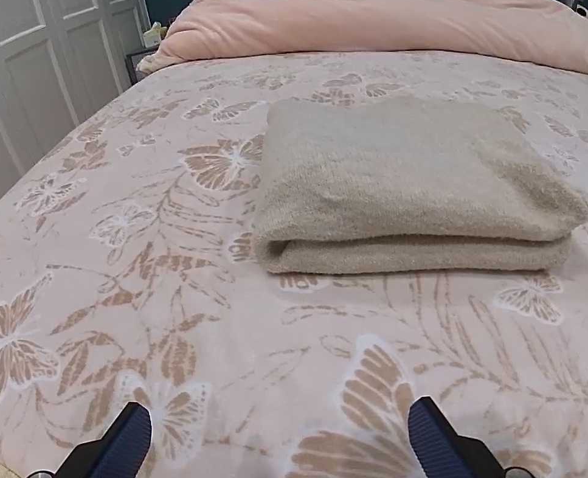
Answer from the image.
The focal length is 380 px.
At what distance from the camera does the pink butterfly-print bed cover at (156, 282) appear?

Approximately 260 millimeters.

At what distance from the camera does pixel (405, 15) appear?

Approximately 859 millimeters.

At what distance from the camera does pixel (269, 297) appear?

Approximately 242 millimeters.

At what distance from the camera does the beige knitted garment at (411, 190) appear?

Approximately 226 millimeters.

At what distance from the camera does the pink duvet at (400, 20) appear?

Approximately 858 millimeters.

